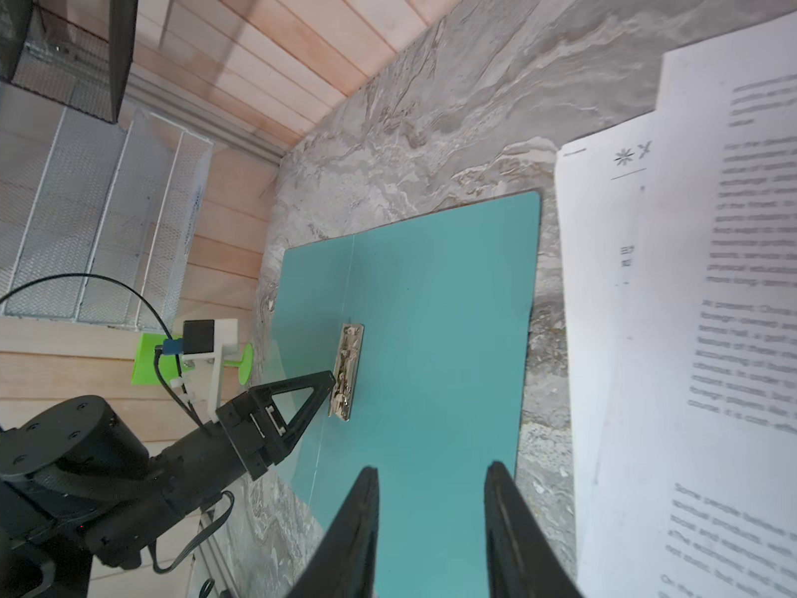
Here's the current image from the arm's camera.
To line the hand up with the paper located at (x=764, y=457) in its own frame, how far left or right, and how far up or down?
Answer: 0.143 meters right, 0.032 meters down
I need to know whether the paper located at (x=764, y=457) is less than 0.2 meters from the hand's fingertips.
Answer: yep
